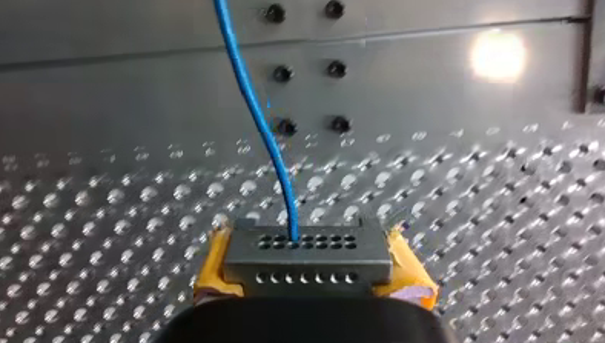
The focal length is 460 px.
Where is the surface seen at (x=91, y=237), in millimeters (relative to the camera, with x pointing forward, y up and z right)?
(284, -41, -130)

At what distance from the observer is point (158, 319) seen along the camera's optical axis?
0.981 feet

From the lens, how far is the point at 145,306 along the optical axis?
29.6 centimetres

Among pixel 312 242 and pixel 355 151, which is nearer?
pixel 312 242

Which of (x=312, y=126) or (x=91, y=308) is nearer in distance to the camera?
(x=312, y=126)

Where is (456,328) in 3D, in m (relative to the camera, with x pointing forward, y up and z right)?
(0.293, -0.100, 0.098)

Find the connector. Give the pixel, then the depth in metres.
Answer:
(307, 260), 0.120 metres

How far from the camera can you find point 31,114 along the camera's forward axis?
26.5 centimetres

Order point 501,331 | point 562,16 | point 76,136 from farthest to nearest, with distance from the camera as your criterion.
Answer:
point 501,331 → point 76,136 → point 562,16

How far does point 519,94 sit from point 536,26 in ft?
0.114

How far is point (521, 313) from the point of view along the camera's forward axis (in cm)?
28.8

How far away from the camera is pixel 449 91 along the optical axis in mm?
253

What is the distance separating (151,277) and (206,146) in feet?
0.307

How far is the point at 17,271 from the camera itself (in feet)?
0.960

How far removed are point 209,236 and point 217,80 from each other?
93 mm

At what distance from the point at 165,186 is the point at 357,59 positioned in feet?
0.436

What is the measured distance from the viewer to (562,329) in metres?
0.291

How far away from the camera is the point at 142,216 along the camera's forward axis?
0.917 feet
